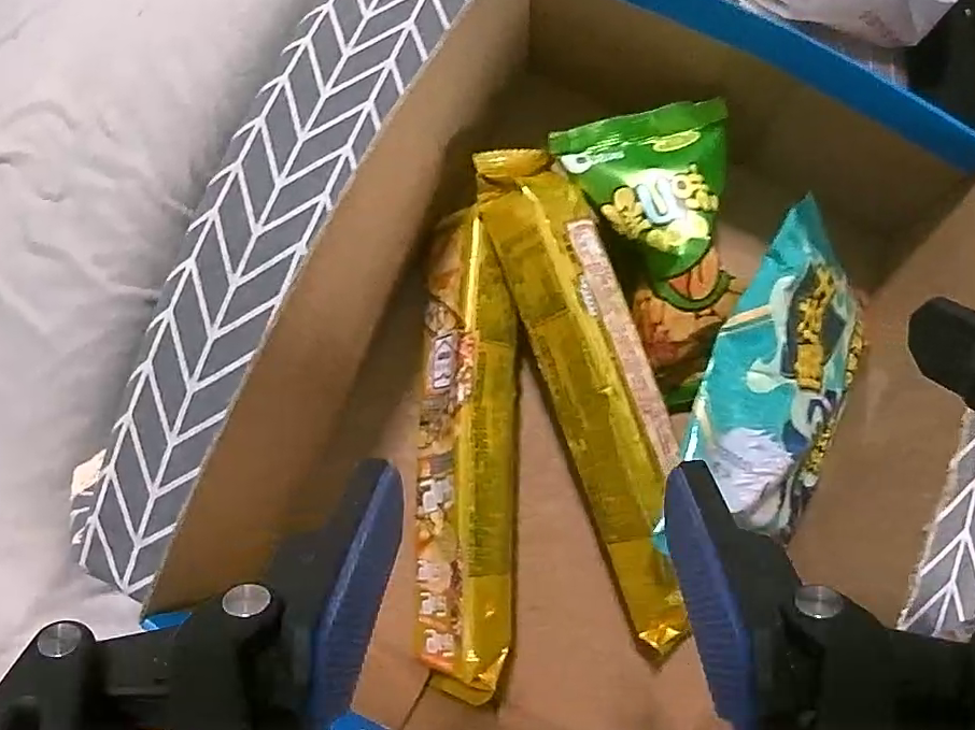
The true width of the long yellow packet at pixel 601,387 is 0.04 m.
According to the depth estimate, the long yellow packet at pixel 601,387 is 0.25 m from the camera.
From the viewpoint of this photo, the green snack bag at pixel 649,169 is 0.26 m away.
